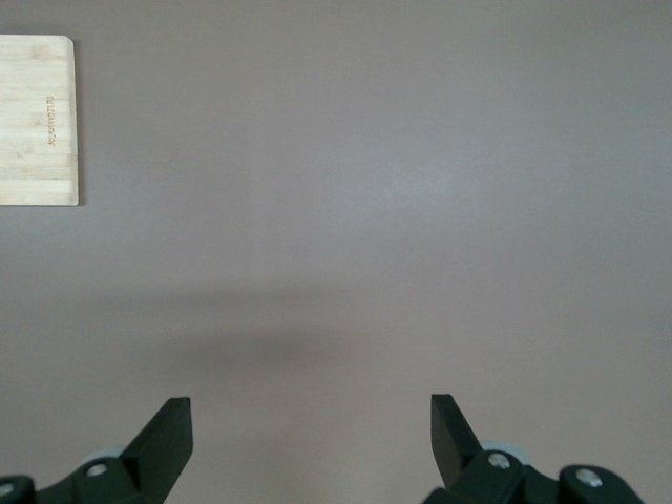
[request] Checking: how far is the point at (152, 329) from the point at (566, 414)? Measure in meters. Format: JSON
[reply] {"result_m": 0.65}
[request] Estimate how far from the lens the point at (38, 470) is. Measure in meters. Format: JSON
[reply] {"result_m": 0.64}
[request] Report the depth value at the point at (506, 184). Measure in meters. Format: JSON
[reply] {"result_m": 0.60}
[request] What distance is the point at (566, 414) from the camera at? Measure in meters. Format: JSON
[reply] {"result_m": 0.62}
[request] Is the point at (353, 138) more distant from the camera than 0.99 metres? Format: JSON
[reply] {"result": false}
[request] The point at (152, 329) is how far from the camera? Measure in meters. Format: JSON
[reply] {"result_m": 0.62}
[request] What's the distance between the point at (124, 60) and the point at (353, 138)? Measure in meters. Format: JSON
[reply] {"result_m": 0.36}
